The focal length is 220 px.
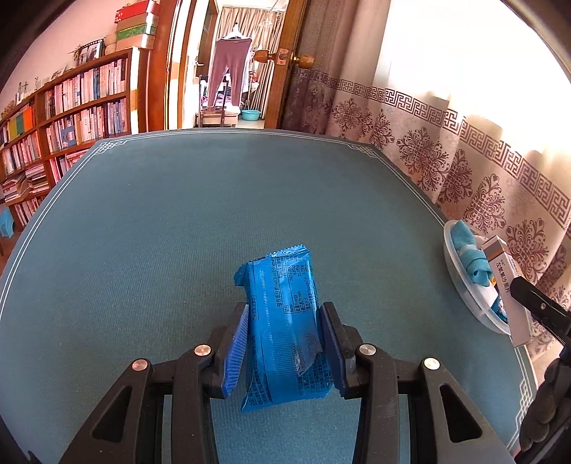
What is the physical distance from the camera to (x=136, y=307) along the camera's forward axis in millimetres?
149

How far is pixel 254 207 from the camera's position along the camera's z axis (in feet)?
0.871

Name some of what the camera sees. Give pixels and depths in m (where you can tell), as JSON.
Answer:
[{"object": "teal table", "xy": [161, 232], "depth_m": 0.209}, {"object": "box", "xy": [504, 270]}, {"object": "blue snack packet", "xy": [284, 321], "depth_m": 0.116}, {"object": "open doorway", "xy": [232, 71], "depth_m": 1.805}, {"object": "patterned curtain", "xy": [482, 171]}, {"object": "bowl", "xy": [464, 286], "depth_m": 0.207}]

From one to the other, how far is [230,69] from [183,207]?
257.1 centimetres

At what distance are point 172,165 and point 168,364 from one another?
330 millimetres

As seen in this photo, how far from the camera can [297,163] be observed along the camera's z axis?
0.373 m

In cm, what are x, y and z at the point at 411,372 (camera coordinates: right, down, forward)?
(4.8, 4.7, 6.6)

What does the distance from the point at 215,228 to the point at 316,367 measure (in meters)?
0.177

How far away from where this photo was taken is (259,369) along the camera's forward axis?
10.1 centimetres

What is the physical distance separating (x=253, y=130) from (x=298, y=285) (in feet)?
1.495

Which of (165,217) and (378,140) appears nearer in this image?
(165,217)

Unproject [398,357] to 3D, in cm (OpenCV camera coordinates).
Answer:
(9.9, 9.5, 16.3)

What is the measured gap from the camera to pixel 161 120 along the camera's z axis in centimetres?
102.6

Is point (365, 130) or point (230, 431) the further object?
point (365, 130)

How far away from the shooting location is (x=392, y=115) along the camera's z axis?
46.6 cm

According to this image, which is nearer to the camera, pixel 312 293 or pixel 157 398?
pixel 157 398

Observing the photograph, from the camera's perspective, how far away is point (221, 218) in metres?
0.240

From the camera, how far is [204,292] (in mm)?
175
